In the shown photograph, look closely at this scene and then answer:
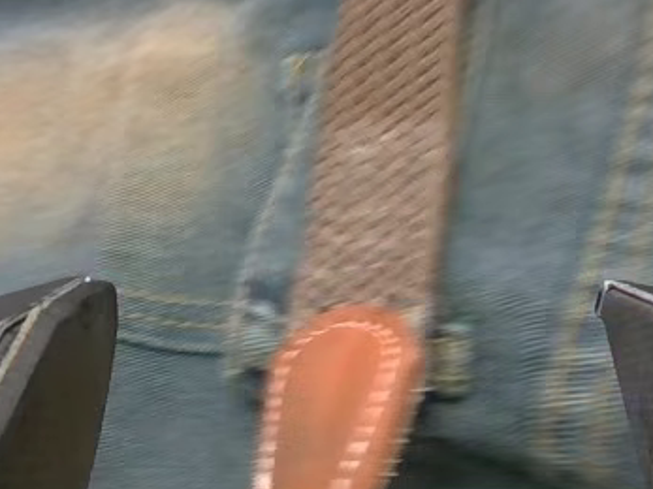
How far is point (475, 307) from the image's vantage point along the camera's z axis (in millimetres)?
133

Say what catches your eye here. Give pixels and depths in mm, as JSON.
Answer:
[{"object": "braided belt", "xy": [382, 168], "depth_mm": 142}]

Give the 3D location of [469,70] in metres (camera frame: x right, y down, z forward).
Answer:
(0.029, -0.036, 0.157)

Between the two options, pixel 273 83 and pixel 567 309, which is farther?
pixel 273 83

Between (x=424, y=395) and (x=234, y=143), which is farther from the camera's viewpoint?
(x=234, y=143)

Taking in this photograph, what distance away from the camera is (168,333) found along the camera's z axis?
0.164 meters

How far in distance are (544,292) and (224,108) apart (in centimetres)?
9.8

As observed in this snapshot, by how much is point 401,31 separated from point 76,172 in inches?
3.83

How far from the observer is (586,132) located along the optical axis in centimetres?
14.8

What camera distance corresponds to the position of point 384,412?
11.5 centimetres

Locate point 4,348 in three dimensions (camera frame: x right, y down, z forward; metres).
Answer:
(-0.032, 0.010, 0.072)

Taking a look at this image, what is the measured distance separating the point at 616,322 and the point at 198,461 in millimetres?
86

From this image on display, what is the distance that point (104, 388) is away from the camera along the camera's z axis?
95 mm

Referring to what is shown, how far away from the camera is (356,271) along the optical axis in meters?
0.132

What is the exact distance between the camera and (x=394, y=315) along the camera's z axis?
0.409ft

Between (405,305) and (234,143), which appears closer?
(405,305)

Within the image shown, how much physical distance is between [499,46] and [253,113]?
0.202ft

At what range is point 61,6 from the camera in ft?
0.764
